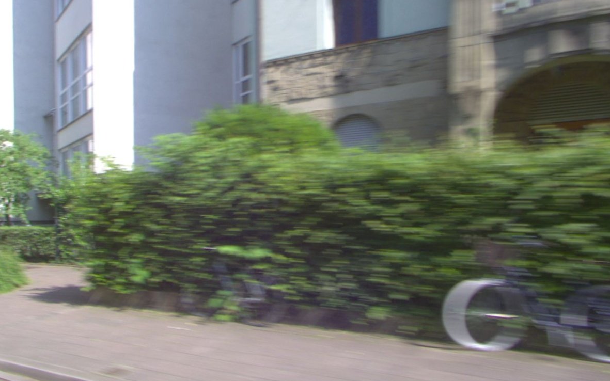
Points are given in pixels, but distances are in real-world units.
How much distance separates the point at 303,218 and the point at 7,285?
7.28 metres

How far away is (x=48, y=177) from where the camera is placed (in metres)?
18.9

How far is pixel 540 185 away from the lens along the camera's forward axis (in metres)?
5.45

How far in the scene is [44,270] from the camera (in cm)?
1357

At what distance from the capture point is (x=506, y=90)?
9.57 meters

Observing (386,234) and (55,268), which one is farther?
(55,268)

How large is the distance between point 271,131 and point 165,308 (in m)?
3.16

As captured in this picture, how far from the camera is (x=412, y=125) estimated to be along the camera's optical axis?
39.6 feet

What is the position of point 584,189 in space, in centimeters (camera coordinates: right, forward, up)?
(263, 529, -1)

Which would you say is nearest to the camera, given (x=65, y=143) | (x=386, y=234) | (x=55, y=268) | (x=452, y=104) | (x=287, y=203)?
(x=386, y=234)

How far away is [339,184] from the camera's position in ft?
20.9

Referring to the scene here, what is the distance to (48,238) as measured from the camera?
595 inches

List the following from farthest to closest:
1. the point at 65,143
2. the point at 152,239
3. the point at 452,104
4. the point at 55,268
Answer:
the point at 65,143 → the point at 55,268 → the point at 452,104 → the point at 152,239

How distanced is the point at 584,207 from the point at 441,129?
6.69 meters

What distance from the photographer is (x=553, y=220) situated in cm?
546

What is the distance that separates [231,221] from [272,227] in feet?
2.11

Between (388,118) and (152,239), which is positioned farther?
(388,118)

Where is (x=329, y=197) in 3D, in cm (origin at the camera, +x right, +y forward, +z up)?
(29, 635, -9)

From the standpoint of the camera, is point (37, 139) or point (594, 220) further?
point (37, 139)

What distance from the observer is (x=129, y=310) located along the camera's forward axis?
7454 millimetres

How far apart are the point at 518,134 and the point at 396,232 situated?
5.80 metres

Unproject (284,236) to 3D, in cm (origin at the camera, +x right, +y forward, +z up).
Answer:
(-27, 655, -58)

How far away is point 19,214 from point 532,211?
21546mm
